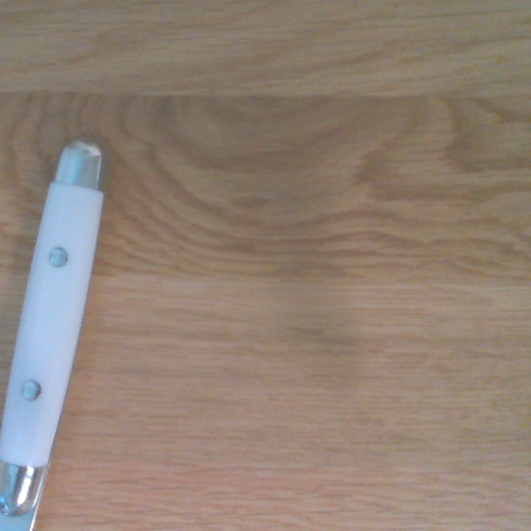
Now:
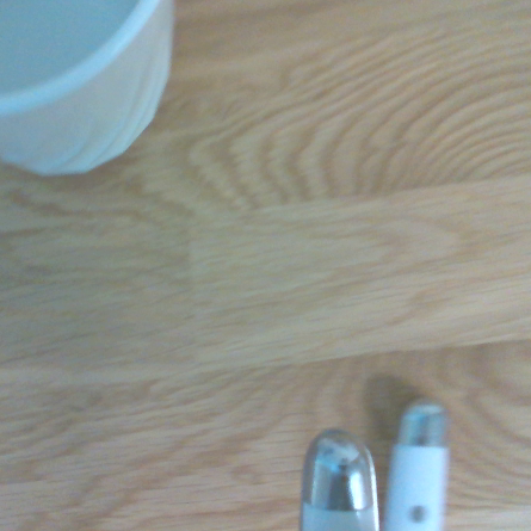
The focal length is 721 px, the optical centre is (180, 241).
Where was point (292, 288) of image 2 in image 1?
out of view
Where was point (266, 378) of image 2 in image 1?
out of view
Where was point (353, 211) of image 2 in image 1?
out of view
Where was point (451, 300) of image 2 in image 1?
[139, 43]
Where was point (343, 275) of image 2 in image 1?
[24, 0]
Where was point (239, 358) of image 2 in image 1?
out of view
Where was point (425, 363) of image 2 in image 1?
[101, 109]
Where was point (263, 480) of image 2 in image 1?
out of view
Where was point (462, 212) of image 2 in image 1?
out of view
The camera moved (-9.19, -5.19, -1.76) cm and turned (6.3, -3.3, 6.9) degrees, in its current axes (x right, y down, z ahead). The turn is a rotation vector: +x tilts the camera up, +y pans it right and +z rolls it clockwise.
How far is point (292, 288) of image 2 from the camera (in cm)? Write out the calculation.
Match in image 1: out of view, so can't triangulate
Depth by eye ≈ 23.6 cm
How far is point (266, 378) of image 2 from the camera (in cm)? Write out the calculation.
Match in image 1: out of view, so can't triangulate
Depth by eye ≈ 23.4 cm
